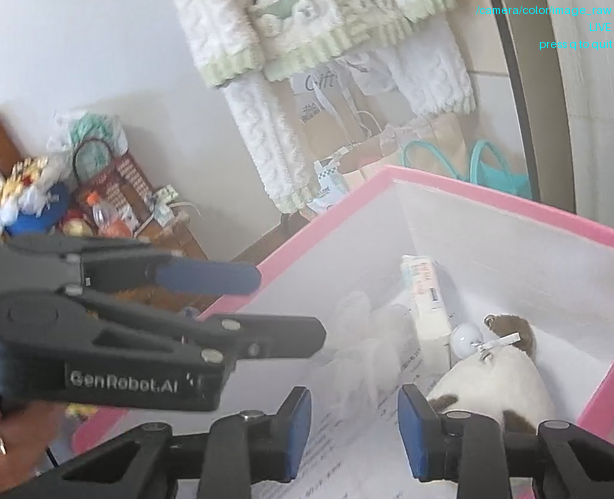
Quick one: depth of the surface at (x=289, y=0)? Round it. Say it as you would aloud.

seventy-five centimetres

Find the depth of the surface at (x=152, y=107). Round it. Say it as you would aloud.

one hundred thirty-one centimetres

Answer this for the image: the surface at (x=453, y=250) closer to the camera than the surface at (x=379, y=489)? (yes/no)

no

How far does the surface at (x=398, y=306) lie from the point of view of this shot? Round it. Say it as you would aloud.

thirty-one centimetres

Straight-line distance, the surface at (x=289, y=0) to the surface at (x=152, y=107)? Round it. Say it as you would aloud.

seventy-two centimetres

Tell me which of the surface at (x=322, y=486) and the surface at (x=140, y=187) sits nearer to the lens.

the surface at (x=322, y=486)

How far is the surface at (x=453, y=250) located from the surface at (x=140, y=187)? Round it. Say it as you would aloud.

one hundred nine centimetres

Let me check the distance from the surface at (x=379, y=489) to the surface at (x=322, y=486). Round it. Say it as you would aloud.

four centimetres

